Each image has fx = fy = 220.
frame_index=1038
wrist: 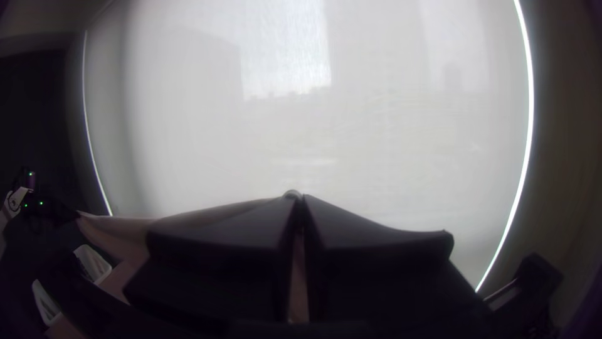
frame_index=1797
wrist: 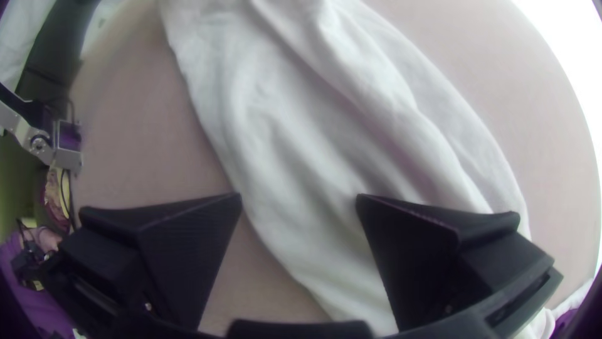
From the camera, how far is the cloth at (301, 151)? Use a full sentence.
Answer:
The image puts the cloth at (301, 151) at a depth of 5 in.
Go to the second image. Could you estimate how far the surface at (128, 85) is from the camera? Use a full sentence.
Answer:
The camera sees the surface at (128, 85) at a depth of 8 in.
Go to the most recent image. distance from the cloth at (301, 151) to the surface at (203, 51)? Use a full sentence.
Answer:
The real-world distance between the cloth at (301, 151) and the surface at (203, 51) is approximately 5 in.
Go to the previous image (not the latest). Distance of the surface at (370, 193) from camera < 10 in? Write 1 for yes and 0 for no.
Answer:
0
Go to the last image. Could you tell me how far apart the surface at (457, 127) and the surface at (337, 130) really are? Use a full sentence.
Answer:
The distance from the surface at (457, 127) to the surface at (337, 130) is 3 in.
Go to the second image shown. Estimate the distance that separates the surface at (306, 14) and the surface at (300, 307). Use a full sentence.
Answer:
Measured in 3D, the distance from the surface at (306, 14) to the surface at (300, 307) is 9 in.
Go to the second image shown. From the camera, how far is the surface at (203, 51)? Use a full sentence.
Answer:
The surface at (203, 51) lies at roughly 7 in from the camera.
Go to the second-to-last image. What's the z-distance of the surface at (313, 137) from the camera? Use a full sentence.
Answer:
Looking through the camera, the surface at (313, 137) is about 21 in away.
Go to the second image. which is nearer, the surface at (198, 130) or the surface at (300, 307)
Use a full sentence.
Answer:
Comparing how far the surface at (198, 130) and the surface at (300, 307) are from the camera, the nearer is the surface at (300, 307).
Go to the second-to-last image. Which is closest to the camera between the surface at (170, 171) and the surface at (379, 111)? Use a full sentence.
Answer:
The surface at (170, 171) and the surface at (379, 111) differ in depth, and the closer of them is the surface at (379, 111).
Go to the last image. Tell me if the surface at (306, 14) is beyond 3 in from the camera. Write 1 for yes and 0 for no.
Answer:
1
